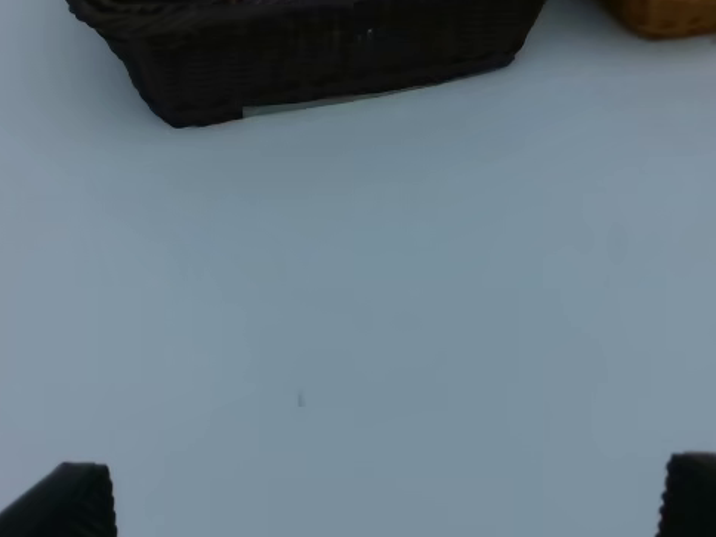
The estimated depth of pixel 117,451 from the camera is 40.7 centimeters.
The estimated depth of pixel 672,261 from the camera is 47.7 centimeters.
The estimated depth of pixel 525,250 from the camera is 48.2 centimeters.
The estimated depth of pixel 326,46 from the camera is 49.7 centimeters.
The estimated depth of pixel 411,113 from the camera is 54.5 centimeters.
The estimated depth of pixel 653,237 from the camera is 48.7 centimeters.
